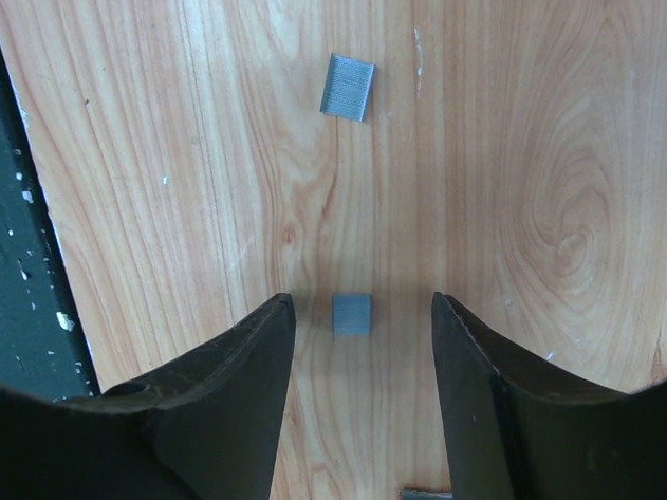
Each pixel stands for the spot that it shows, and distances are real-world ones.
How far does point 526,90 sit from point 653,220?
0.200 feet

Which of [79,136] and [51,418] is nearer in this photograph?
[51,418]

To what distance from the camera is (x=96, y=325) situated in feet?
0.520

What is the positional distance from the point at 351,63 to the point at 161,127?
0.059m

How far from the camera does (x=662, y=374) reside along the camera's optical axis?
156mm

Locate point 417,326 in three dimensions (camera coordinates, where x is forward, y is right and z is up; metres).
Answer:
(0.154, 0.029, -0.026)

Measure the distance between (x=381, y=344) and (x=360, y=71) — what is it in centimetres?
8.9

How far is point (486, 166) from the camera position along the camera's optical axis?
137 mm

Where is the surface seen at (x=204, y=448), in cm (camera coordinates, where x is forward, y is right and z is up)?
(6.7, -1.9, -2.9)

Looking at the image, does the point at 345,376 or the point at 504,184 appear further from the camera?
the point at 345,376

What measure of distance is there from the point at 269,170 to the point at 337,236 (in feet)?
0.097

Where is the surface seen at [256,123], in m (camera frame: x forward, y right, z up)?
(0.136, -0.023, 0.038)

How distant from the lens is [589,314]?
150 millimetres

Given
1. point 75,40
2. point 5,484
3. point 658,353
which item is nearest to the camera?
point 5,484

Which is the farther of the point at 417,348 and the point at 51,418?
the point at 417,348

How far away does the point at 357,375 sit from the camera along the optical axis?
6.33 inches

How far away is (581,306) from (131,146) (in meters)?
0.154

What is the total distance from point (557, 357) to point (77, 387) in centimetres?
17.0

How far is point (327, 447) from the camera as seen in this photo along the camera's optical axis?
171 millimetres

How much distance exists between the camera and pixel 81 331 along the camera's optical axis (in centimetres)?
15.9

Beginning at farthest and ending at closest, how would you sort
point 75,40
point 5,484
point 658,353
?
1. point 658,353
2. point 75,40
3. point 5,484

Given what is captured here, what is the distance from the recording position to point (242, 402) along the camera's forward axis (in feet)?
0.284

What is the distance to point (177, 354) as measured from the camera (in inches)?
6.33
